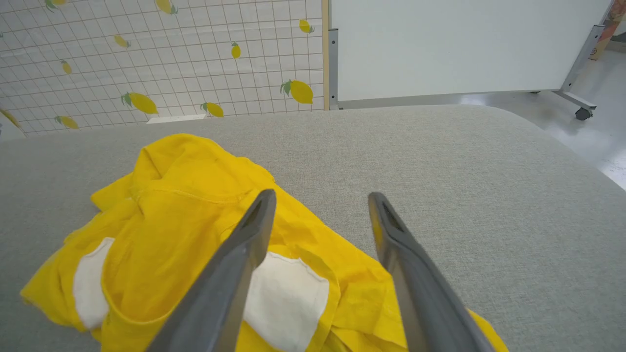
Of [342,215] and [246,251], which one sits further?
[342,215]

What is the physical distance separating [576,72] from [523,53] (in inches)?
11.94

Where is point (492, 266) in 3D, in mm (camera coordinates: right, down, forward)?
(149, 76, 197)

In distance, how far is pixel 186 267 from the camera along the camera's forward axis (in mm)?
160

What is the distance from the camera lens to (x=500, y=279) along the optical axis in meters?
0.19

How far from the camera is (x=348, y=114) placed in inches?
16.27

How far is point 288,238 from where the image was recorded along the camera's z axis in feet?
0.61

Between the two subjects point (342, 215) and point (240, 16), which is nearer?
point (342, 215)

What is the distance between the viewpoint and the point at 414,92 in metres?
1.11

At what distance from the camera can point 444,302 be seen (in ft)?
0.20

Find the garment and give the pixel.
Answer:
(186, 195)

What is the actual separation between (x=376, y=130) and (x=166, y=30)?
781mm

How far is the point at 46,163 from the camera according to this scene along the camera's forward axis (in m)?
0.33

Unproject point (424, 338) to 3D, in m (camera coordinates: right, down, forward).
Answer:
(0.027, 0.039, 0.057)

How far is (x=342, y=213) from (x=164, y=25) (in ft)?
2.84

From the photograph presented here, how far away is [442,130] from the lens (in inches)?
14.02

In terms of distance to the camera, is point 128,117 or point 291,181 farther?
point 128,117

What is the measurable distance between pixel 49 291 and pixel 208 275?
172 millimetres
